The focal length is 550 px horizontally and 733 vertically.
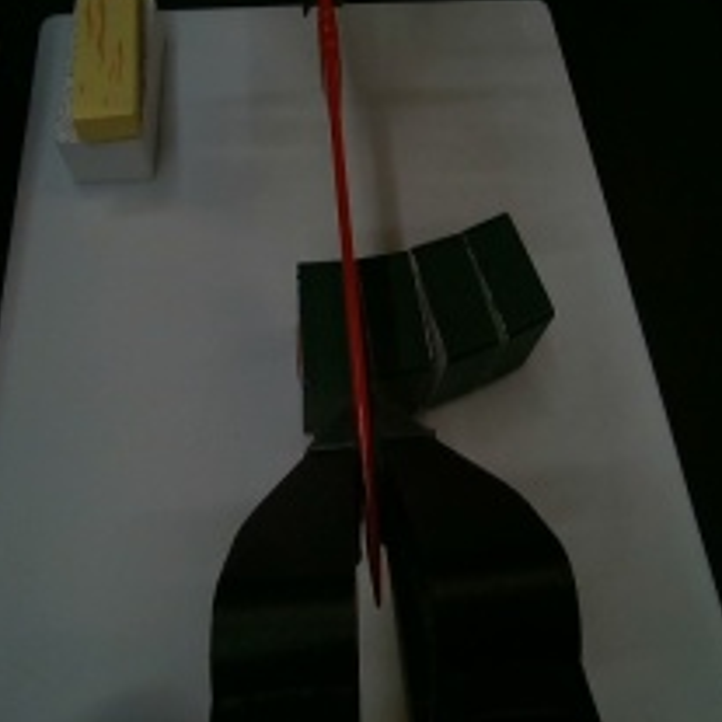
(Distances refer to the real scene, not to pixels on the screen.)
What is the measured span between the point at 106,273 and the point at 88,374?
3.8 centimetres

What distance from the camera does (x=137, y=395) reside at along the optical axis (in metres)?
0.233

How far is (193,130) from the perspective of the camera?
27.7 centimetres

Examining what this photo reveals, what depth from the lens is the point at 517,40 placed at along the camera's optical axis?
0.312 metres

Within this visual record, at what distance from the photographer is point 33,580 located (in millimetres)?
209

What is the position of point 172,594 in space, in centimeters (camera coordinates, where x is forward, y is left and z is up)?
(21.1, 7.3, -6.8)

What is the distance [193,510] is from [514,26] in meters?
0.266

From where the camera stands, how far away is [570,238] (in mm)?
273

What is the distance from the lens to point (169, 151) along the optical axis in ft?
0.892

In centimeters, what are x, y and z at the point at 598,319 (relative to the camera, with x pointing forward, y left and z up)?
(26.0, -11.2, 1.5)

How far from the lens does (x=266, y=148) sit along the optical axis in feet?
0.907

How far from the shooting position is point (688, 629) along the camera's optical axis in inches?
8.63

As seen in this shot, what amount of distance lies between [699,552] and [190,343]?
227mm

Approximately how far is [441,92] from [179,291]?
0.526ft

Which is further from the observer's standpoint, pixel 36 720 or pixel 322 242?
pixel 322 242

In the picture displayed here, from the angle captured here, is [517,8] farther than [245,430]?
Yes

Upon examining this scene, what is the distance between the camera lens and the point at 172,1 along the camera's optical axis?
1.001 feet

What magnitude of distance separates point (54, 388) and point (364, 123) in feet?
0.578

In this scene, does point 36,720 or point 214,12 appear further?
point 214,12

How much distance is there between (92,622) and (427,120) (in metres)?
0.234

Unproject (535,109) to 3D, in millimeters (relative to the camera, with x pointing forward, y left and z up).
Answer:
(297, -95, 103)
